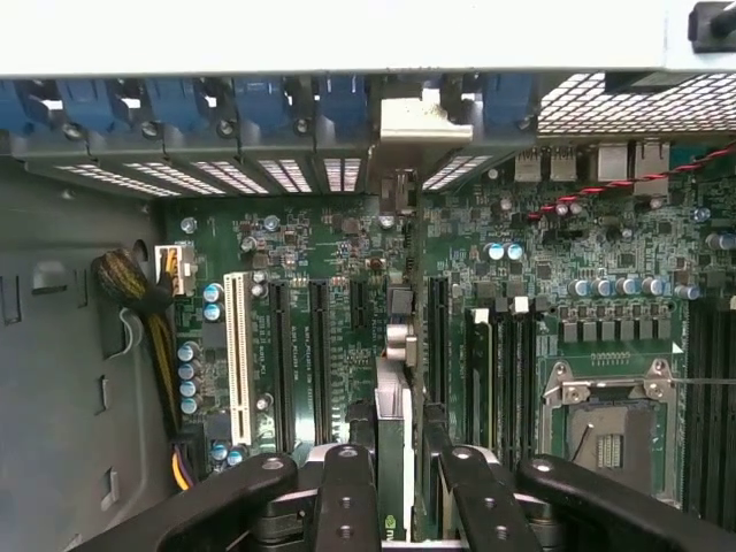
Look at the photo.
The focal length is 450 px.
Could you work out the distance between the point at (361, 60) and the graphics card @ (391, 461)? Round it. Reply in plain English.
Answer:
About 10 centimetres, straight-line.
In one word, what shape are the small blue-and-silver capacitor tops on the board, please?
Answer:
Round
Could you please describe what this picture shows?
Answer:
A gripper with black fingers reaches into an open computer case, where a green circuit board holds expansion slots, a vertically mounted card and a processor socket.
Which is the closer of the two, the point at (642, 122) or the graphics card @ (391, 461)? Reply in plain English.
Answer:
The graphics card @ (391, 461) is closer to the camera.
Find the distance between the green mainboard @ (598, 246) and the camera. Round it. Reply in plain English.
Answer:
About 24 centimetres.
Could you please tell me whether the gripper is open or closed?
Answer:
Mostly closed, around a card
